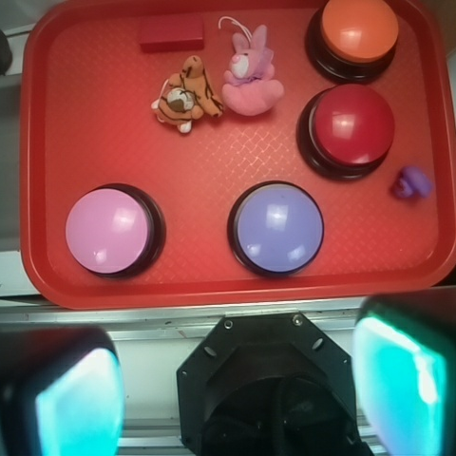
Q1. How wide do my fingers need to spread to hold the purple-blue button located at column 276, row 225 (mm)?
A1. Probably around 76 millimetres.

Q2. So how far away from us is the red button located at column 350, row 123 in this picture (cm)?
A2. The depth is 26.0 centimetres.

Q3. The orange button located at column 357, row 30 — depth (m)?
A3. Its depth is about 0.268 metres.

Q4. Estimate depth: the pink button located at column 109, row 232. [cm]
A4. Maybe 24.7 centimetres.

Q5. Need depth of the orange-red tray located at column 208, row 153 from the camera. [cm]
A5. 29.4 centimetres from the camera.

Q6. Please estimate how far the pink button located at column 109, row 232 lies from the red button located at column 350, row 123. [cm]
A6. My estimate is 21.7 centimetres.

